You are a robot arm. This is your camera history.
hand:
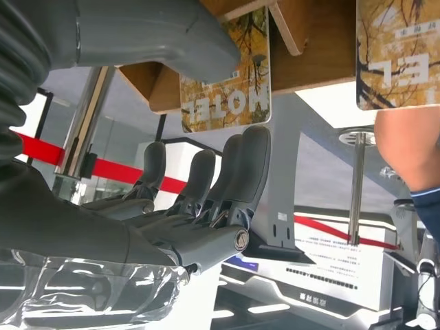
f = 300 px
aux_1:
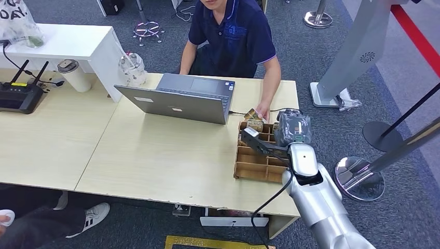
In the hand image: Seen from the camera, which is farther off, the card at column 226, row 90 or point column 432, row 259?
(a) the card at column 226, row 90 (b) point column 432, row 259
b
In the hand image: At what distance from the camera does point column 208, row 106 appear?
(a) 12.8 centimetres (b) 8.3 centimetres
a
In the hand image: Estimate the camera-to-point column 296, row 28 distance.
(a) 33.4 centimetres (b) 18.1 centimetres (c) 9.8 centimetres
c
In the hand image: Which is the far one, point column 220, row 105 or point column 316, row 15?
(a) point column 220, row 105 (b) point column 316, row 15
a
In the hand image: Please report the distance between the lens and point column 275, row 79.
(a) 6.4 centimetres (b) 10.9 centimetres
b
